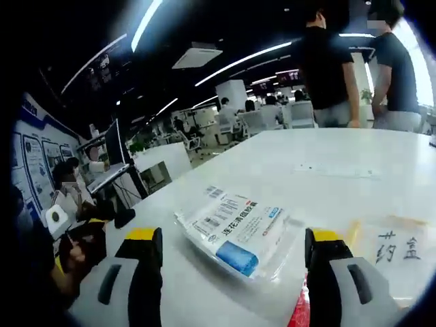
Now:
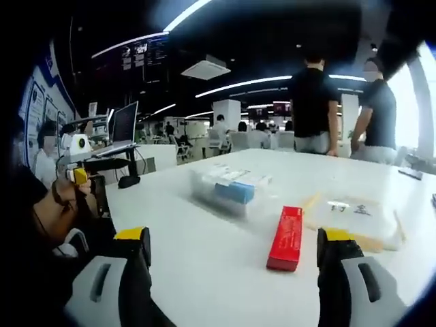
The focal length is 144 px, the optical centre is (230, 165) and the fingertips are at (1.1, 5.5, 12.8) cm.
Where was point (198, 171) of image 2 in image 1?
[189, 208]
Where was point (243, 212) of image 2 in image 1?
[250, 285]
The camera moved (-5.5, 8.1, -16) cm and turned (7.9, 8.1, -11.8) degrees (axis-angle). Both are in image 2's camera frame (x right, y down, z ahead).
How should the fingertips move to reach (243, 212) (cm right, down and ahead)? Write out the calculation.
In image 1: (250, 285)
Lens distortion: too large to triangulate
Estimated depth ≈ 28.0 cm
Right of the camera ≈ 2.7 cm
Down from the camera ≈ 9.7 cm
Offset = (right, down, depth) - fingertips = (2.7, 9.7, 28.0) - (1.1, 5.5, 12.8) = (1.6, 4.2, 15.2) cm
Between the fingers? no
